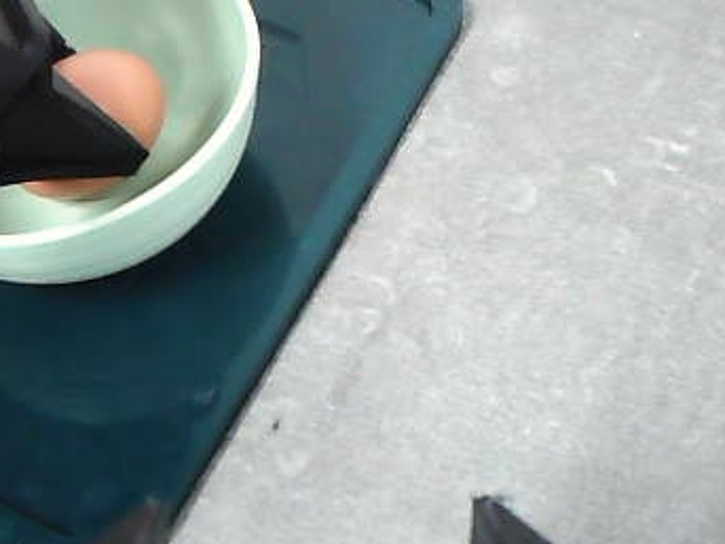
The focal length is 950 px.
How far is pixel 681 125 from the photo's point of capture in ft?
1.147

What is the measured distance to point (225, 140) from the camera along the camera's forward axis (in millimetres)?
274

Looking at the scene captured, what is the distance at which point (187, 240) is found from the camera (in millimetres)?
326

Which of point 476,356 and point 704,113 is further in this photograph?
point 704,113

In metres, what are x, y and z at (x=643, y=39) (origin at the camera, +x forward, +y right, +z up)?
(0.373, 0.106, 0.088)

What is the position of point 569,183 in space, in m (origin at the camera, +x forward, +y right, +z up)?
(0.338, 0.072, 0.031)

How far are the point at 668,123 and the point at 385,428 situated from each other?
0.155 meters

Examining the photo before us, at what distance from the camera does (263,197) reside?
33.4 cm

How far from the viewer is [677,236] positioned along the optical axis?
12.74 inches

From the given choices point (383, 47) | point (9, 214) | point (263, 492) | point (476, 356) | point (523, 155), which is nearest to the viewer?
point (263, 492)

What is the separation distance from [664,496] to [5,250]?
0.198 meters

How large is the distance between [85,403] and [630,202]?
0.633ft

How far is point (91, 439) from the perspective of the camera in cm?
28.6

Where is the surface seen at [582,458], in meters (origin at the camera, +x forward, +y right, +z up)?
(0.282, 0.064, -0.055)

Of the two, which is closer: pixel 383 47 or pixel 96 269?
pixel 96 269

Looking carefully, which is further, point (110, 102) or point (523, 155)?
point (523, 155)

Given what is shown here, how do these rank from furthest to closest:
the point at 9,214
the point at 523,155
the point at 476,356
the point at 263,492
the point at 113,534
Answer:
the point at 523,155, the point at 9,214, the point at 476,356, the point at 263,492, the point at 113,534

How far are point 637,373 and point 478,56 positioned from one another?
0.143m

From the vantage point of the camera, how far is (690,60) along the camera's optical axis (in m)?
0.367

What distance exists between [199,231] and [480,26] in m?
0.142

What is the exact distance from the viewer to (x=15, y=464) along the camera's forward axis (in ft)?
0.927

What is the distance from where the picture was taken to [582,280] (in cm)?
31.5

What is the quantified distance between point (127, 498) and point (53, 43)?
0.135 m
